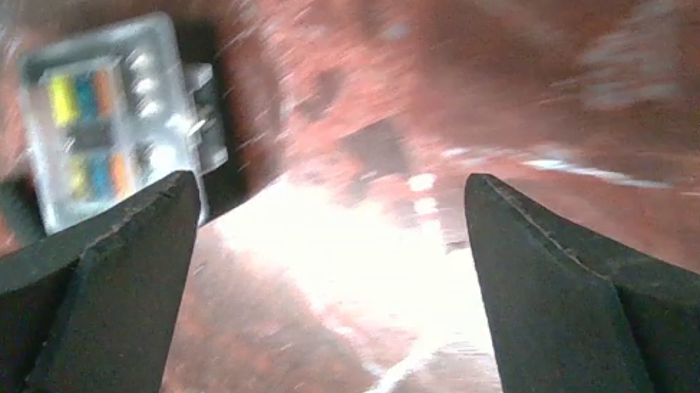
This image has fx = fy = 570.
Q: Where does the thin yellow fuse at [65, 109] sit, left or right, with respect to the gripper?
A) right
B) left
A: B
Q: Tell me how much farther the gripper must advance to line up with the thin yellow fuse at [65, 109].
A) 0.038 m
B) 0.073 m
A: B
